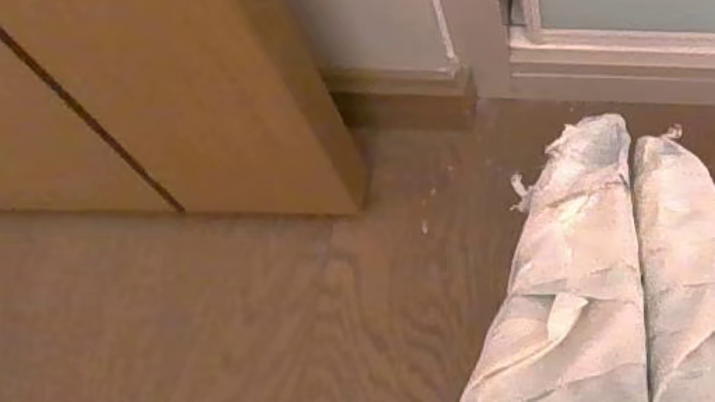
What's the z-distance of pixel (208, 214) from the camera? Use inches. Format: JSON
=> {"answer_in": 31.7}
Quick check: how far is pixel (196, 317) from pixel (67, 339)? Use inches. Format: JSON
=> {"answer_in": 4.2}
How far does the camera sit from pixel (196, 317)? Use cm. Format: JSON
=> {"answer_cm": 77.2}
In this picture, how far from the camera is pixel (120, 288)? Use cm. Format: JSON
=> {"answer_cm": 79.9}
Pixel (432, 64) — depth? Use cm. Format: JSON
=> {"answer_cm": 74.1}
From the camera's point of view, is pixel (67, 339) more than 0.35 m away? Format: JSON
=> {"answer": true}
